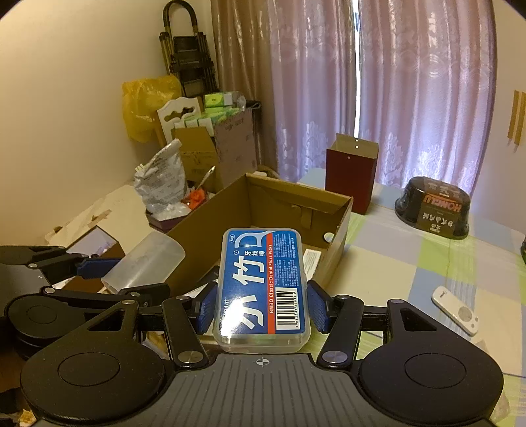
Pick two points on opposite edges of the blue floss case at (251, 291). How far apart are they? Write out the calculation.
Physical span ≈ 4.7 cm
Endpoints: (217, 291), (305, 291)
Apparent span = 305 - 217 = 88 px
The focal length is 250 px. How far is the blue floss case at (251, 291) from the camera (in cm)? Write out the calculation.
Depth = focal length * physical span / apparent span = 250 * 4.7 / 88 = 13.4 cm
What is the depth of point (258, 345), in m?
0.11
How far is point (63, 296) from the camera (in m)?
0.10
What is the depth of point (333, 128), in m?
1.45
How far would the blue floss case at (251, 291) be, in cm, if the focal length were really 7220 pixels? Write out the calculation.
Depth = focal length * physical span / apparent span = 7220 * 4.7 / 88 = 385.6 cm
